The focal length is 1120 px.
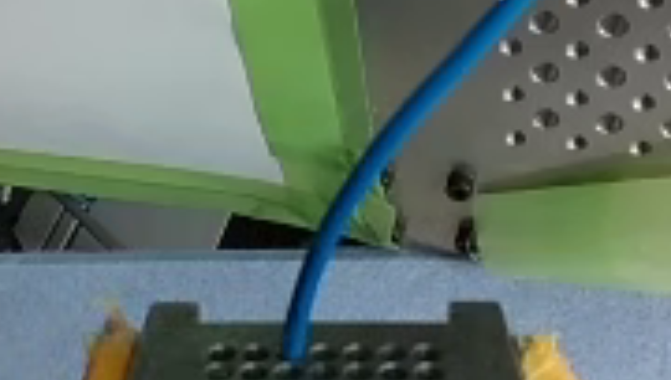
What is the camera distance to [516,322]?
46.0 centimetres

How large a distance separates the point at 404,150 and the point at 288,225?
0.085 metres

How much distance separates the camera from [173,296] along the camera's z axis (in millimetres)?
460

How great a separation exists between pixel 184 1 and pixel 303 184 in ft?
0.310

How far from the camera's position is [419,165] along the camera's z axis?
0.406 meters

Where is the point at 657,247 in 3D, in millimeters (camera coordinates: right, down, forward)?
(108, 19, 378)

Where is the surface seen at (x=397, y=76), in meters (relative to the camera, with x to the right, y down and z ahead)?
(0.020, -0.038, 0.376)

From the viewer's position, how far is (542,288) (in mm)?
445

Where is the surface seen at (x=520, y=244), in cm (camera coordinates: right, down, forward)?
(6.7, 2.0, 40.9)

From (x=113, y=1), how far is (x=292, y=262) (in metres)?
0.127

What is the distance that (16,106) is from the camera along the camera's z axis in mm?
450

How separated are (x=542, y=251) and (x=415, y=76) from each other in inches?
3.27

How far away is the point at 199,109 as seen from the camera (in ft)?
1.372

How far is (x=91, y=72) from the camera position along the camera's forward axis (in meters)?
0.419

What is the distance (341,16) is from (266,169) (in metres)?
0.092

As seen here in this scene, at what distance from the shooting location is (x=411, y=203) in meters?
0.423

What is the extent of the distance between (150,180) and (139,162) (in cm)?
1.1

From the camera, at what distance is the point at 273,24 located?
1.226 feet
